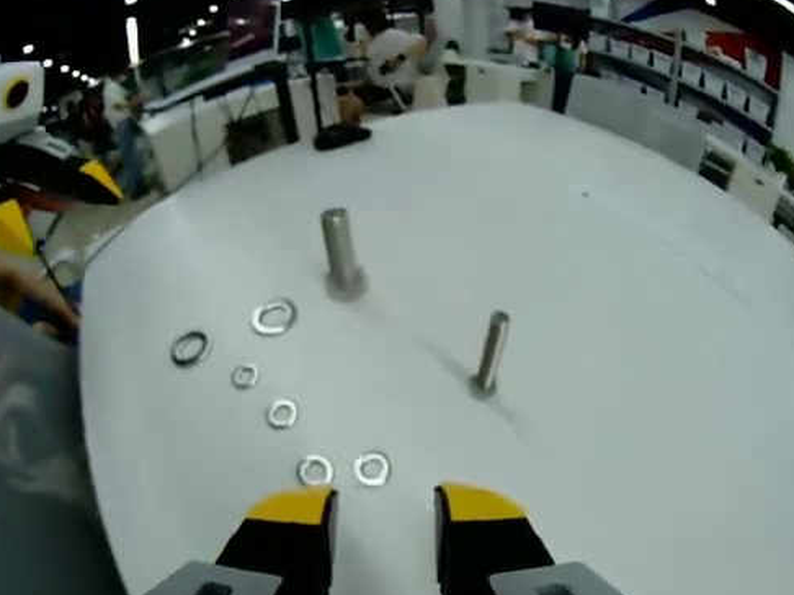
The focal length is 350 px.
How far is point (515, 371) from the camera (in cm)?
20.1
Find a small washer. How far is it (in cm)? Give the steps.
Pixel: (281, 304)
Endpoints: (255, 329), (295, 307)
Apparent size = √((295 − 255)² + (329 − 307)²) = 46 px
Real size ≈ 3.4 cm
Distance from the camera = focal length × real size / apparent size = 350 × 3.4 / 46 = 25.9 cm
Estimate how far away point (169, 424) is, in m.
0.195
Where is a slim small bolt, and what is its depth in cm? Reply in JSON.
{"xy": [484, 381], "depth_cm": 18.4}
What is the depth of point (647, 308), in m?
0.225
